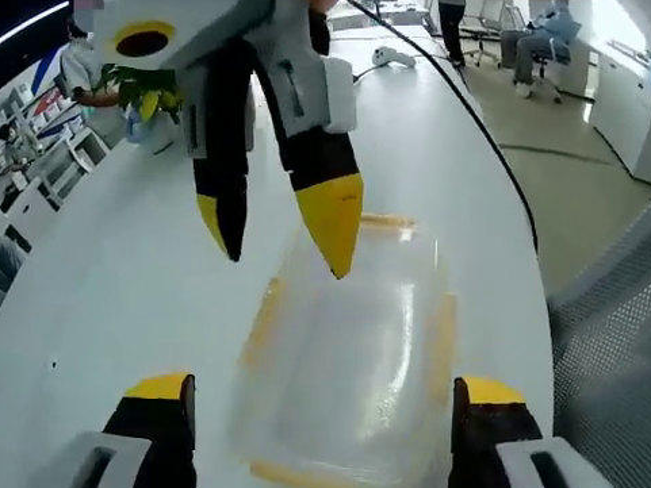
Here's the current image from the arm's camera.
Operator: From where the camera is, is the spot at pixel column 496, row 75 the more distant one compared to the plant at column 150, row 95?
Robot: yes
Operator: How far into the scene is the white table at column 103, row 303, counting from the camera? Reply in plain English.
Robot: It's 0.312 m away.
Operator: Is the spot at pixel column 176, row 202 nearer than 0.3 m to the camera or not?
Robot: no
Operator: Which has the lower depth value, the spot at pixel column 180, row 352 or the spot at pixel column 317, row 83? Reply in plain English.
Robot: Pretty sure it's the spot at pixel column 317, row 83.
Operator: how far away is the white table at column 103, row 303 from the plant at column 150, row 95
Reply in plain English.
Robot: Somewhere around 0.368 m.
Operator: how far away is the spot at pixel column 527, row 368 from the camera in this shot
Reply in plain English.
Robot: It's roughly 0.166 m from the lens.
Operator: How much distance separates the camera from the spot at pixel column 145, row 339? Reply in plain English.
Robot: Approximately 0.260 m.
